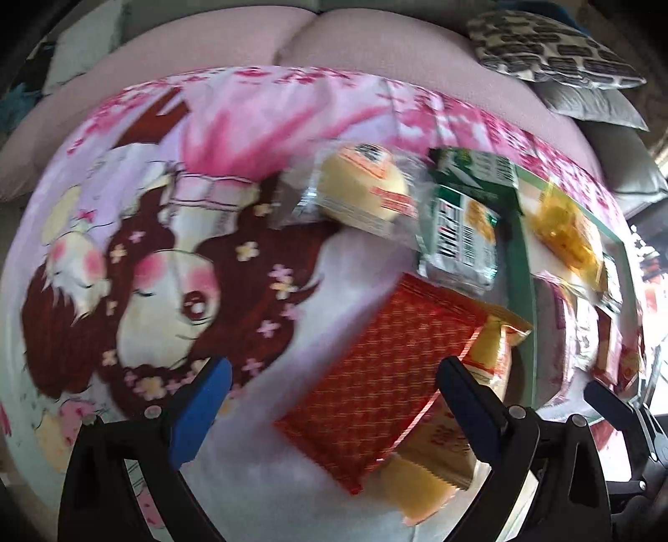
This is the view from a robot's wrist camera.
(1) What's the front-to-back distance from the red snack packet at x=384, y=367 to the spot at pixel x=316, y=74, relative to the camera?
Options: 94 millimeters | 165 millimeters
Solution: 94 millimeters
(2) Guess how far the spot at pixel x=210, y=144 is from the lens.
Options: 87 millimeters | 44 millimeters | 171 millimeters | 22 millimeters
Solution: 171 millimeters
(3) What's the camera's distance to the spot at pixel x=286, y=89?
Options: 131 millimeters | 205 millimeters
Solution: 205 millimeters
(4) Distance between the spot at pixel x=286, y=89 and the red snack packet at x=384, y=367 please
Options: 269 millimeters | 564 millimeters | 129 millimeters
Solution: 269 millimeters
